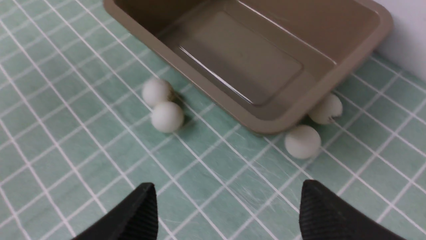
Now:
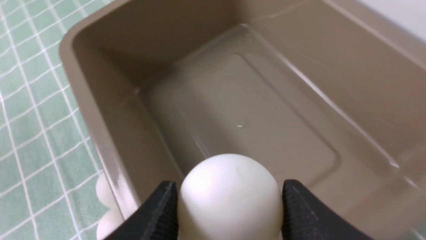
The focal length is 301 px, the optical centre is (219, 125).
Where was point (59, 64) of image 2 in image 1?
out of view
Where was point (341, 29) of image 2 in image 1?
out of view
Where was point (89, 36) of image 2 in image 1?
out of view
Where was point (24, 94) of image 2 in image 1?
out of view
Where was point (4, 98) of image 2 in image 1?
out of view
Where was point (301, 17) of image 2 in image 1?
out of view
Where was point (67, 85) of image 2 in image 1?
out of view
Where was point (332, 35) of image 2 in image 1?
out of view
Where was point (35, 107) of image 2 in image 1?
out of view
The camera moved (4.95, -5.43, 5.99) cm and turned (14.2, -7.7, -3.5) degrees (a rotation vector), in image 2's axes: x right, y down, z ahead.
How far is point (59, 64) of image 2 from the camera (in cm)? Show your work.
Match in image 1: out of view, so can't triangulate
Depth by eye ≈ 43.2 cm
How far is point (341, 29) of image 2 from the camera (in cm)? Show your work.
Match in image 1: out of view, so can't triangulate
Depth by eye ≈ 25.3 cm
